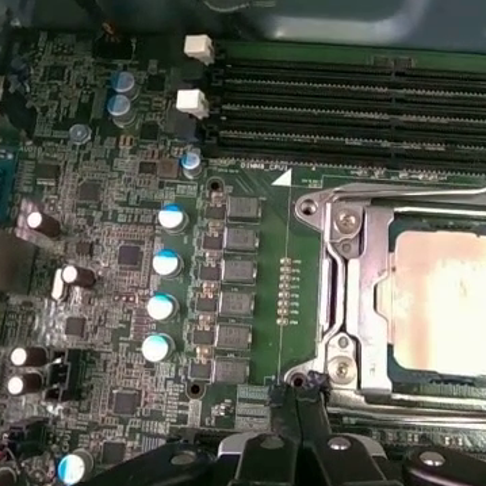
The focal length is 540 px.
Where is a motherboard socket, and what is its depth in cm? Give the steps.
Position in the image: (448, 306)
Endpoints: (450, 423), (465, 190)
Apparent size = sqrt((465 - 450)**2 + (423 - 190)**2) = 233 px
Real size ~ 7.5 cm
Depth = focal length * real size / apparent size = 540 * 7.5 / 233 = 17.4 cm
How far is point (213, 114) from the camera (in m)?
0.179
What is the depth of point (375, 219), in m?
0.175
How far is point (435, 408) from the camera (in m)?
0.163
